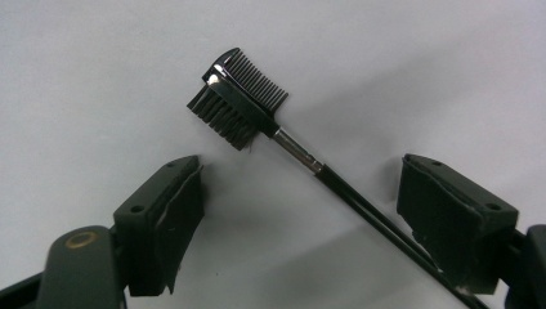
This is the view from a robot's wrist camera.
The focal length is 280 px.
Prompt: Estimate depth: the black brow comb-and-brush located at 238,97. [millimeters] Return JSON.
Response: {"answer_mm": 88}

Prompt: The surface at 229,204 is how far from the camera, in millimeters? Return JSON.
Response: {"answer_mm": 102}

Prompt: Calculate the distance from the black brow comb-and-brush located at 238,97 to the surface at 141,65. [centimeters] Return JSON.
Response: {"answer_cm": 3.4}

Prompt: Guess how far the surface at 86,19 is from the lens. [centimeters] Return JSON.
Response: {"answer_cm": 8.6}

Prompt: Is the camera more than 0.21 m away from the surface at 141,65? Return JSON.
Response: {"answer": false}

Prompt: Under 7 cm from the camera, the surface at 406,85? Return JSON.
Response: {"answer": false}

